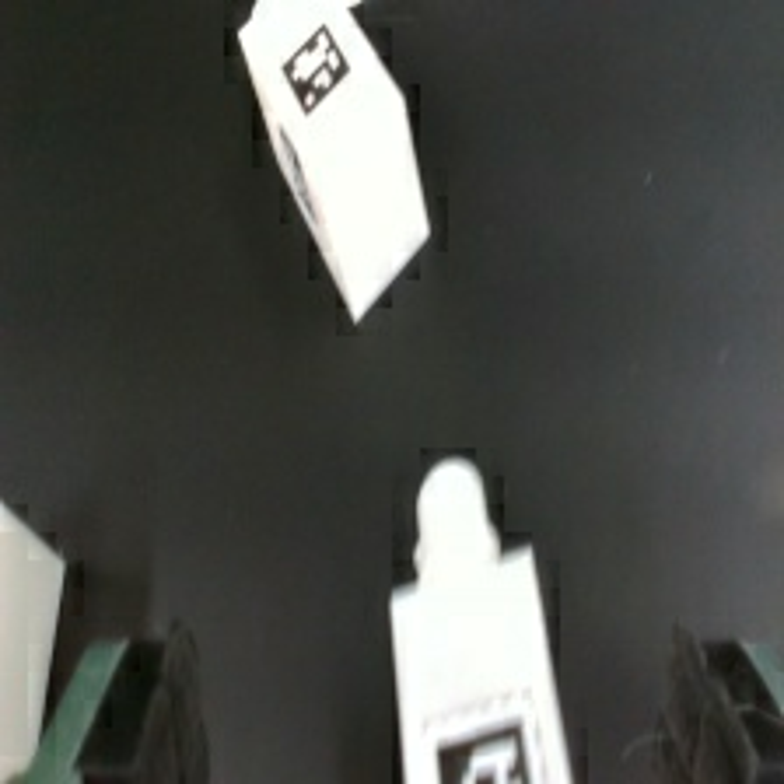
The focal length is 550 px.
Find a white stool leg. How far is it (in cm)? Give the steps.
Pixel: (474, 652)
Edge pixels: (394, 628), (544, 617)
Size in the image = √((544 − 394)² + (628 − 617)²) = 150 px
Real size ≈ 3.7 cm
Depth = focal length × real size / size in the image = 550 × 3.7 / 150 = 13.6 cm
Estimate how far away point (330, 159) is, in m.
0.193
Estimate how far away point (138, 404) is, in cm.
22.0
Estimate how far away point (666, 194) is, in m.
0.206
